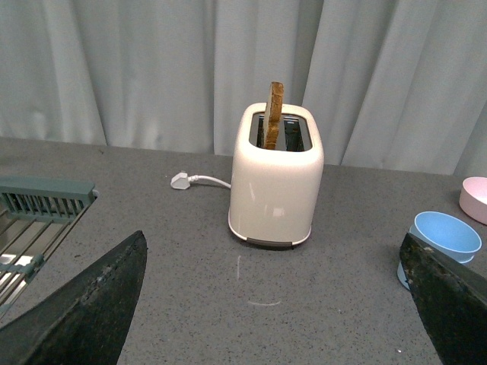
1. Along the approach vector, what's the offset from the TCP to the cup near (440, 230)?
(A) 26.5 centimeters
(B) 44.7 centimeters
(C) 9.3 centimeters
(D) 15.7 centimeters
A
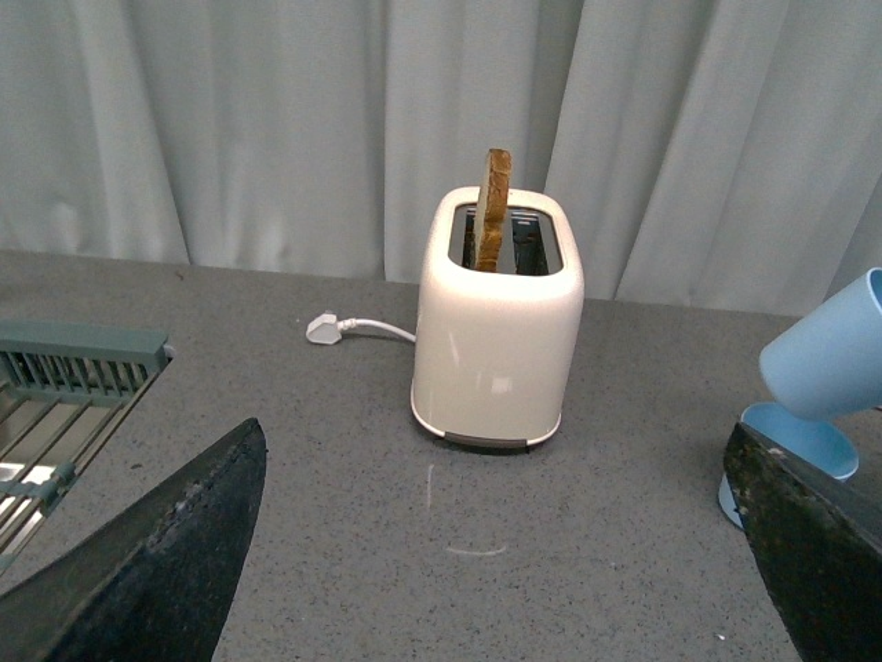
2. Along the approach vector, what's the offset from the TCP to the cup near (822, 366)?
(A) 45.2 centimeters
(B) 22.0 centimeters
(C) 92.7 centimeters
B
